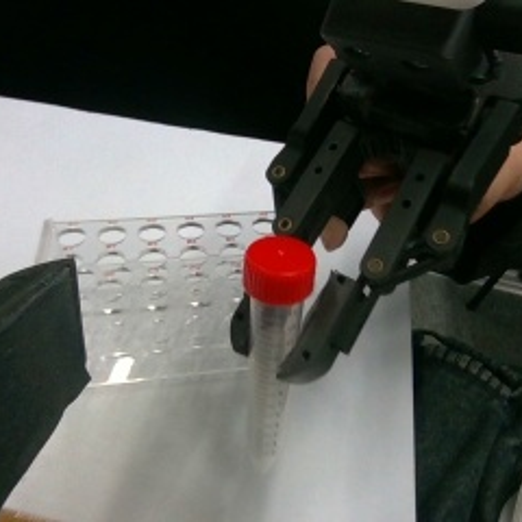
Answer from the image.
<question>How wide does the hand have to open to take the red cap @ <281, 255>, in cm?</question>
<answer>2.0 centimetres.</answer>
<question>Find the distance between the red cap @ <281, 255> and the camera. Report lengths in cm.</question>
<answer>13.7 centimetres.</answer>
